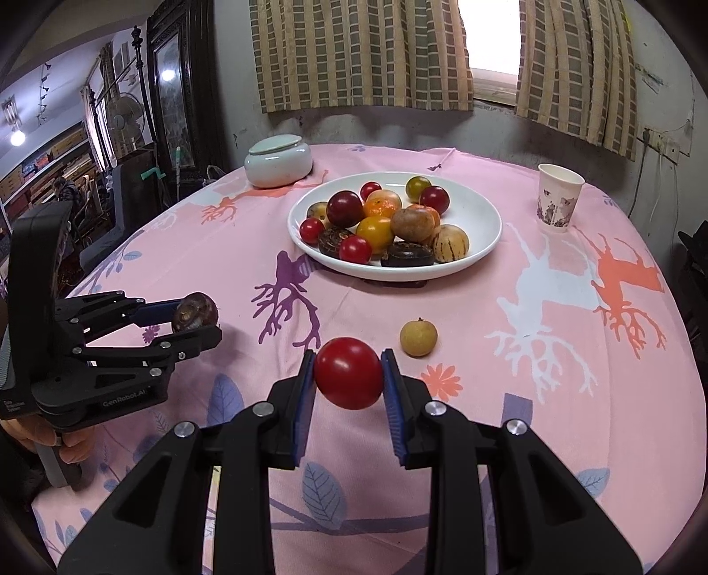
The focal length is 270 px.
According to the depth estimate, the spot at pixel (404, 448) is 6.4 centimeters from the camera.
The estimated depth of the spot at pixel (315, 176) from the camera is 49.3 centimeters.
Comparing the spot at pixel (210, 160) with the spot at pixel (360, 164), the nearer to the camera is the spot at pixel (360, 164).
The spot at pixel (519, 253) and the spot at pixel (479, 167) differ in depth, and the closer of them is the spot at pixel (519, 253).
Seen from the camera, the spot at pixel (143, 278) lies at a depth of 30.4 centimeters.
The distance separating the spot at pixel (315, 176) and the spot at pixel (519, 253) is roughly 38.8 centimeters.
